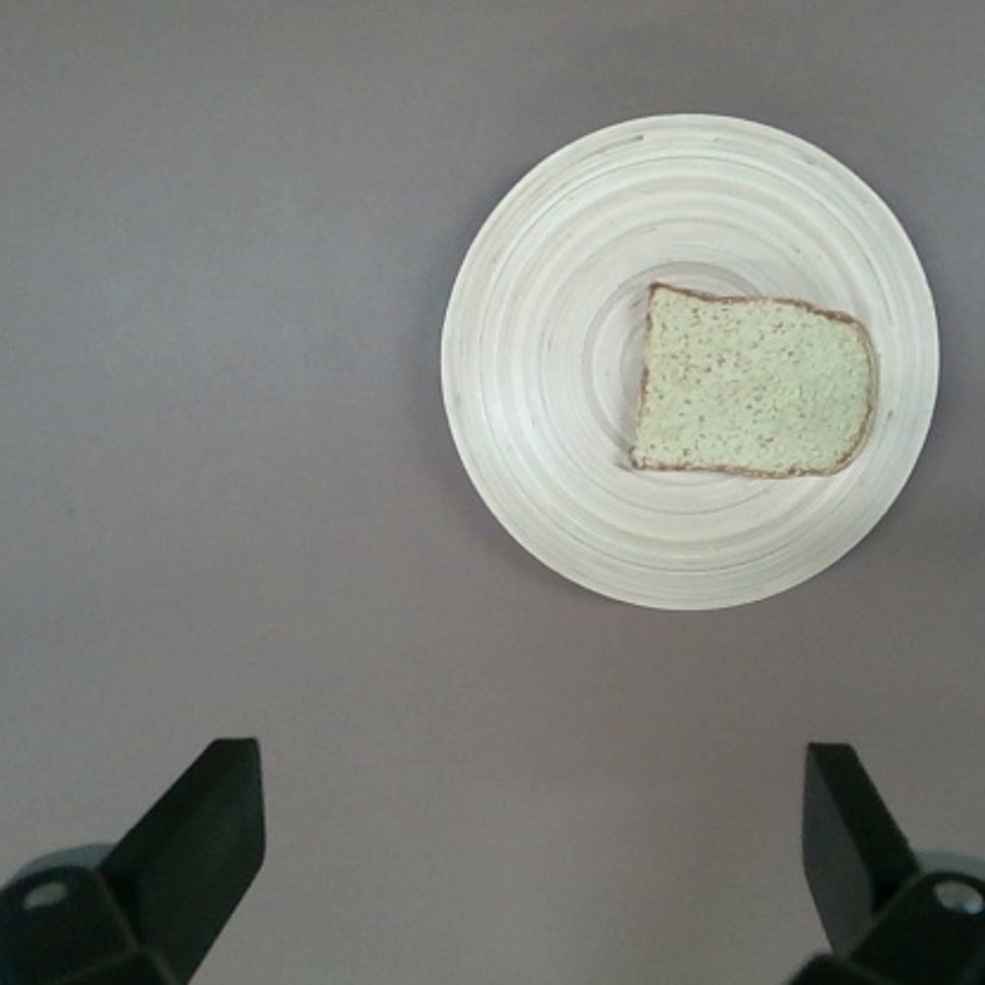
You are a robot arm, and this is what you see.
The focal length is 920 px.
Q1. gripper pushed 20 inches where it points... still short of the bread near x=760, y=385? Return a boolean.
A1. false

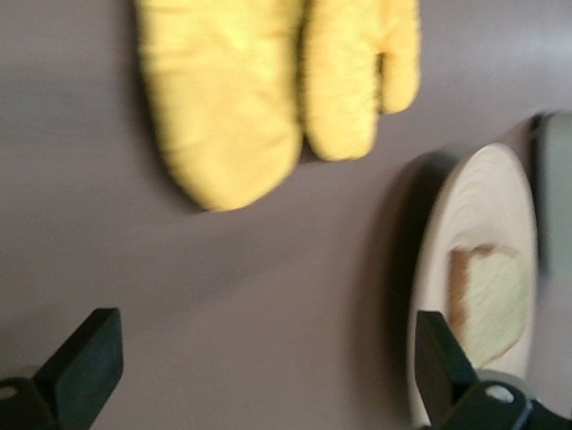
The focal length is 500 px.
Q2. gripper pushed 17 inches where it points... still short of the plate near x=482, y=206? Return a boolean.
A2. false

